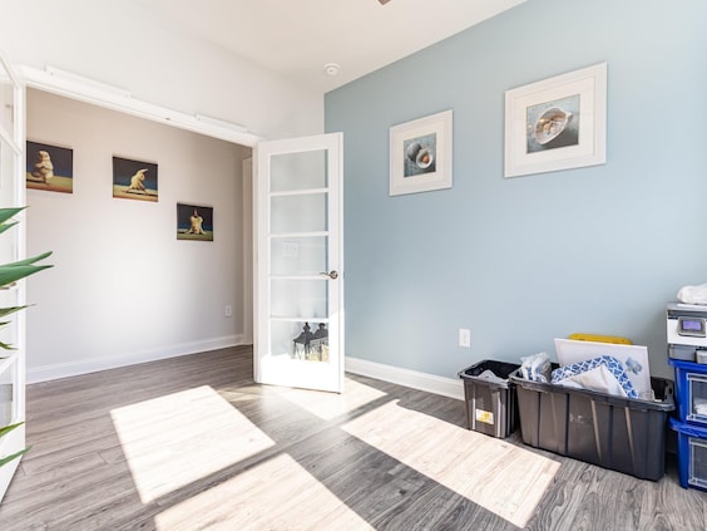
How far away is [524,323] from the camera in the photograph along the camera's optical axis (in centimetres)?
237

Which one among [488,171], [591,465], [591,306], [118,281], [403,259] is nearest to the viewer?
[591,465]

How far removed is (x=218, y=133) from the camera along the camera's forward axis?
285 centimetres

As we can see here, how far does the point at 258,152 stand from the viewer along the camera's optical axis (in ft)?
10.1

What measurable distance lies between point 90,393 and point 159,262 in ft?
4.73

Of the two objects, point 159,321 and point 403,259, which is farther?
point 159,321

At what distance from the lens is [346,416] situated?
2404mm

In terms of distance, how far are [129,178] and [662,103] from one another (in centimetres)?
413

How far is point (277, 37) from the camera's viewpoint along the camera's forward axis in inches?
107

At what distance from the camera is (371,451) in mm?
1962

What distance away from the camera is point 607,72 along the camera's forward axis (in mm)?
2042

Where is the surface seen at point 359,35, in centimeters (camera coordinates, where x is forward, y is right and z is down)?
(271, 4, -163)

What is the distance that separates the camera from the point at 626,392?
1726 mm

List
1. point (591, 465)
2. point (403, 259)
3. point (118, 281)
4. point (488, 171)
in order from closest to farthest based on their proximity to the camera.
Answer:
1. point (591, 465)
2. point (488, 171)
3. point (403, 259)
4. point (118, 281)

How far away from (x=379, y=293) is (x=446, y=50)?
1893mm

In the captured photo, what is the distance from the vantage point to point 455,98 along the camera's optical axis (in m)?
2.69

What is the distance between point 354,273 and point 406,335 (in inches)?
29.3

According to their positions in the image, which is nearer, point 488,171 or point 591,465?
point 591,465

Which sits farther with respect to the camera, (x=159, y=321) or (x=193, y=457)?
(x=159, y=321)

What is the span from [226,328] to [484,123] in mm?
3480

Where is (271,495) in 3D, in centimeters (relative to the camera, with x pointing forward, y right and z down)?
(162, -34, 97)

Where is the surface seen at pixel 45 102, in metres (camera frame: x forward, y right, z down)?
(3.23, -2.54, -1.35)

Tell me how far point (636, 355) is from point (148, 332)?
3.97 meters
